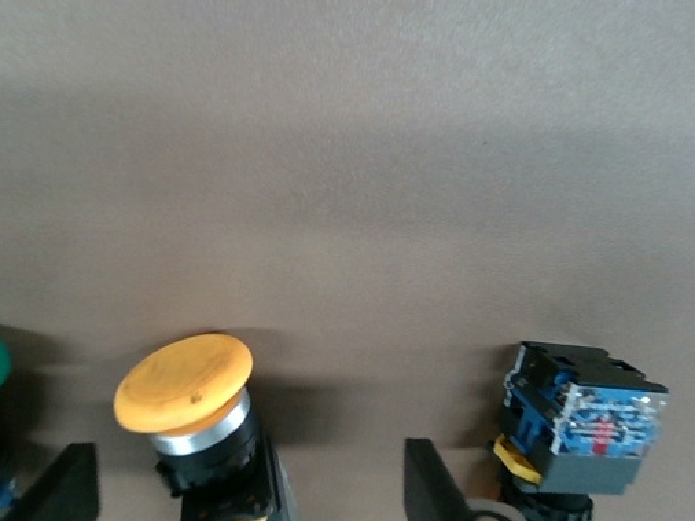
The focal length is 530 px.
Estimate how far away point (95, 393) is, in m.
0.164
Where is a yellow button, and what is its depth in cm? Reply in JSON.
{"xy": [183, 382], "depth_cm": 14.0}
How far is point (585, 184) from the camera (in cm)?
16.4
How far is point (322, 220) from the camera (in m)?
0.156
